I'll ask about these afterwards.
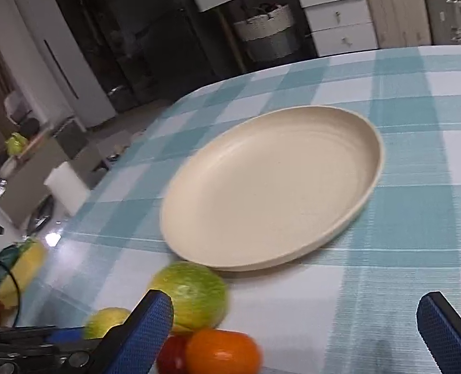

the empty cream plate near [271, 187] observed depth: 273 mm
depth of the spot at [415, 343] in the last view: 123 mm
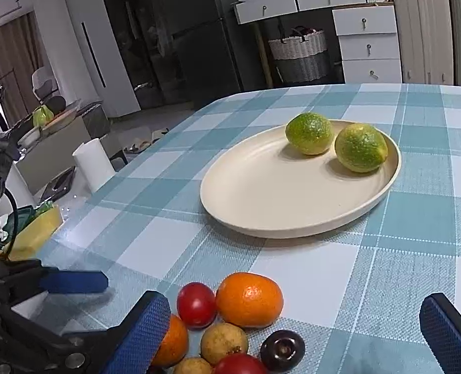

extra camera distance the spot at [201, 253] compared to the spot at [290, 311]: 81 mm
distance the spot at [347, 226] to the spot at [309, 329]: 101 mm
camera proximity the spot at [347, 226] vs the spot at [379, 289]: the spot at [379, 289]
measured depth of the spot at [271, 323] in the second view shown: 177 mm
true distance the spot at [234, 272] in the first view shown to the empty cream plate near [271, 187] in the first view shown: 88 mm
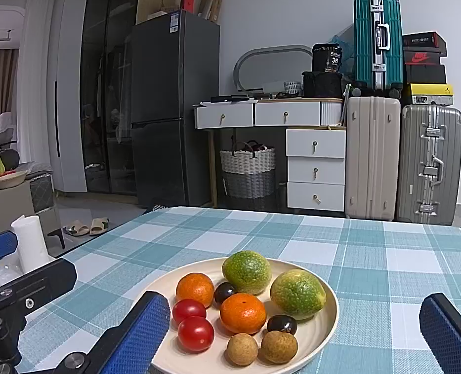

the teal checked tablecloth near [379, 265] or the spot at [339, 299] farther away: the teal checked tablecloth near [379, 265]
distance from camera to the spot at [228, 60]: 2385 mm
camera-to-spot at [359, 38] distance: 1631 mm
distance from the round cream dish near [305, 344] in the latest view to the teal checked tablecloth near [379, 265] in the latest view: 193 mm
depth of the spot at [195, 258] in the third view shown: 448 mm
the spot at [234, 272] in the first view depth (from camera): 223 mm
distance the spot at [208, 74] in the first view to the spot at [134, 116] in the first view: 1031 mm
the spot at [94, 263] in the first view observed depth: 324 mm
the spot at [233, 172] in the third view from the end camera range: 318 mm
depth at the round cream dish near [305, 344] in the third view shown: 238 mm
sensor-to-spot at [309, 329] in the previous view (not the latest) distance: 174 mm
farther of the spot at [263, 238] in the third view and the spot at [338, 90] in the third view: the spot at [338, 90] in the third view
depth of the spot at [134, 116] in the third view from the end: 2714 mm
